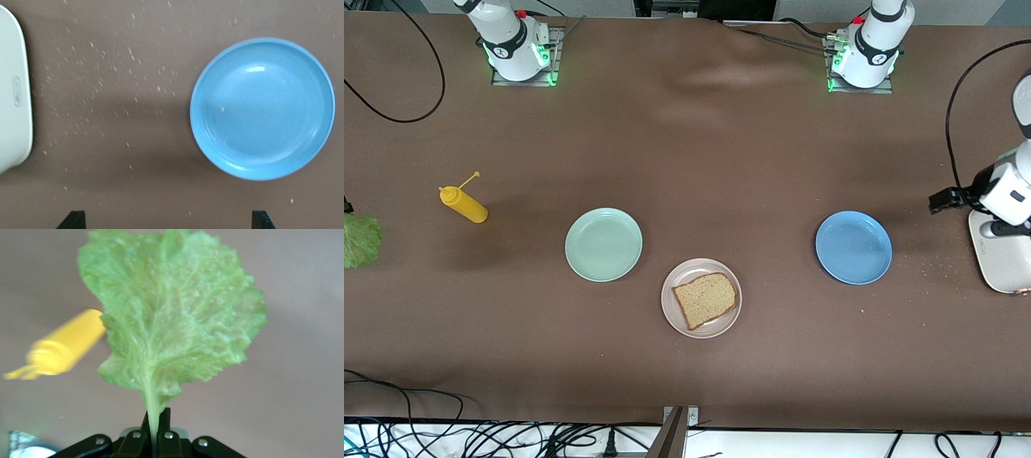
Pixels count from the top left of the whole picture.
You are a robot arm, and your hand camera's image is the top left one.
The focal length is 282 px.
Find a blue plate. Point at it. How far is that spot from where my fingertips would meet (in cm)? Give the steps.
Where the fingertips would meet: pixel (170, 216), depth ≈ 16.4 cm
Blue plate: pixel (263, 109), depth ≈ 40.2 cm
Ahead = object depth - fingertip depth = 40.2 - 16.4 = 23.8 cm
Right of the fingertips ≈ 11.8 cm
Down from the fingertips ≈ -6.3 cm
Total distance = √(ahead² + right² + down²) = √(23.8² + 11.8² + (-6.3)²) = 27.3 cm
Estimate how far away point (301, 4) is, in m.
0.380
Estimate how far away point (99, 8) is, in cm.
38.1
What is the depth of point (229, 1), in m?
0.379
